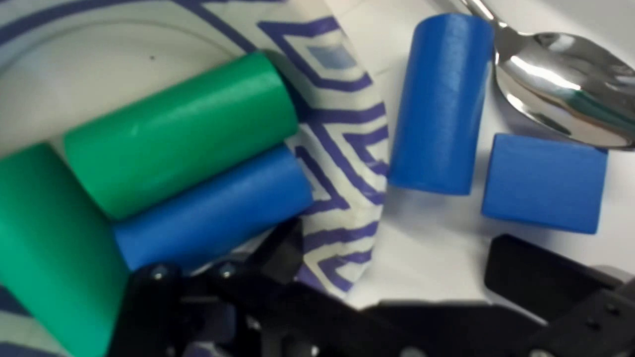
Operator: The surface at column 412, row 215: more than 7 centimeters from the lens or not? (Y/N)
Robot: Y
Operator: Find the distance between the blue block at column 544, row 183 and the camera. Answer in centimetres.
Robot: roughly 12.5 centimeters
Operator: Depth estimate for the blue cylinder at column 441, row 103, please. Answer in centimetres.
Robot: roughly 12.7 centimeters
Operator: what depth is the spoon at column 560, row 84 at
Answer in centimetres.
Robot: roughly 14.3 centimeters
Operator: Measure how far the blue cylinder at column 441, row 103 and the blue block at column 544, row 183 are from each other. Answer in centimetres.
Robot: roughly 4.5 centimeters
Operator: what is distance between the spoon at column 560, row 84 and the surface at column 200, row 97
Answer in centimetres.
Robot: roughly 13.6 centimeters
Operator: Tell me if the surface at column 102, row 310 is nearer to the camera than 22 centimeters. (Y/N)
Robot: Y
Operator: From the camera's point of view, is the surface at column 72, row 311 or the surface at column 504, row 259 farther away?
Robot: the surface at column 504, row 259
